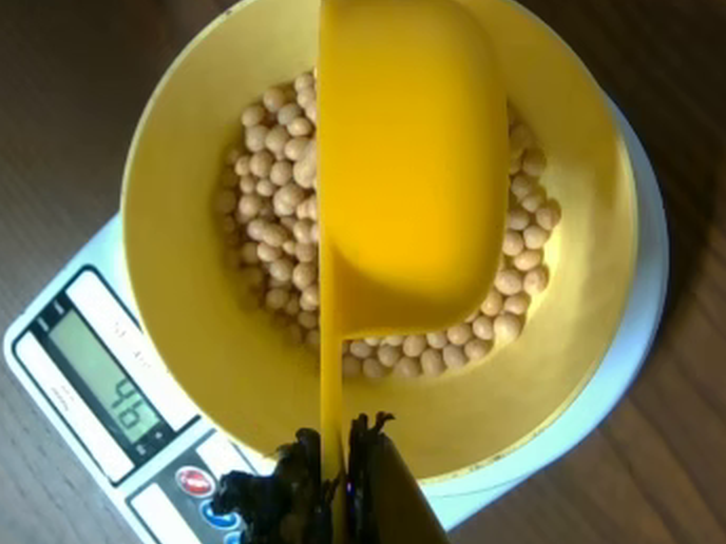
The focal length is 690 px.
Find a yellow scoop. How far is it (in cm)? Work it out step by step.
Location: (412, 142)
Opposite edges: (321, 235), (501, 235)
Apparent size = 501 - 321 = 180 px
Real size: about 2.9 cm
Depth = focal length * real size / apparent size = 690 * 2.9 / 180 = 11.1 cm
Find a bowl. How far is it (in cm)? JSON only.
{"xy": [478, 410], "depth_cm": 17.0}
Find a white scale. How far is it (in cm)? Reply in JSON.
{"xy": [153, 452], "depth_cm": 24.8}
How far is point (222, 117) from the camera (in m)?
0.181
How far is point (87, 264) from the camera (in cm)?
24.2
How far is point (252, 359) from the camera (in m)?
0.190
